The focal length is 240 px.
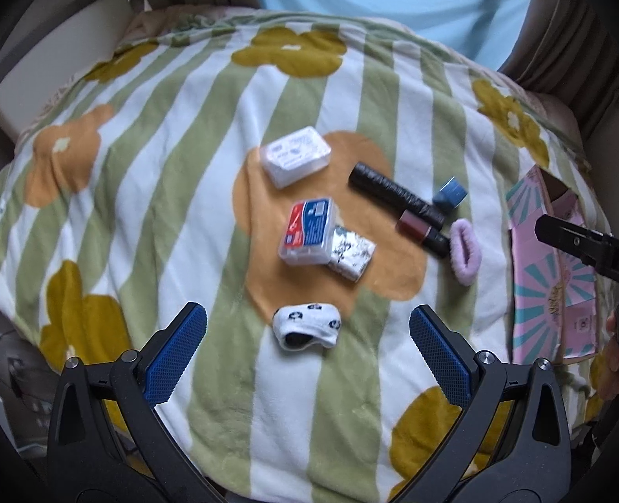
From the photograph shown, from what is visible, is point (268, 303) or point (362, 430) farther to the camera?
point (268, 303)

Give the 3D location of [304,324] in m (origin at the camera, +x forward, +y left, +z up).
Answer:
(0.227, 0.004, -0.070)

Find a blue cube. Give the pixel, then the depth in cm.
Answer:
(449, 194), 29.4 cm

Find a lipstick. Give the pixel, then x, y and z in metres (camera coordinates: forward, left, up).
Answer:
(421, 232), at (0.288, -0.144, 0.023)

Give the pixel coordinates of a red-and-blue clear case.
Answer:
(309, 232)

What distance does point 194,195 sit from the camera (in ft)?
0.925

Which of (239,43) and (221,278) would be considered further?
(239,43)

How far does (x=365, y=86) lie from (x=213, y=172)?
31.2 centimetres

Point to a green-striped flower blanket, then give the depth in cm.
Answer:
(191, 185), 28.6 cm

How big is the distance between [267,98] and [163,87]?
0.788 feet

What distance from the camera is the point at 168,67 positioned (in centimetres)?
39.8

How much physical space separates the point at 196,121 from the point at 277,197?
207 millimetres

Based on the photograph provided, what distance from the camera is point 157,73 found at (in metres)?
0.388

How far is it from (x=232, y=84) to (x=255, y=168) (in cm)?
20.2

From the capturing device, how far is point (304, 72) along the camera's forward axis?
1.197ft

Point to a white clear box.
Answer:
(295, 156)

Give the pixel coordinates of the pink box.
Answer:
(552,272)

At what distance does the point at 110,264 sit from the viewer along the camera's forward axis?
0.258 metres

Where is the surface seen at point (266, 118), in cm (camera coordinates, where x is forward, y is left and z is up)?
(33.6, 6.8, 20.9)

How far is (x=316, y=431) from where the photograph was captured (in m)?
0.190

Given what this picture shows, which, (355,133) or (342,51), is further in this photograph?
(342,51)

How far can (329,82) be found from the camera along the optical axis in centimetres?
36.2

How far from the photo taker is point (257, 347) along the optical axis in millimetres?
236
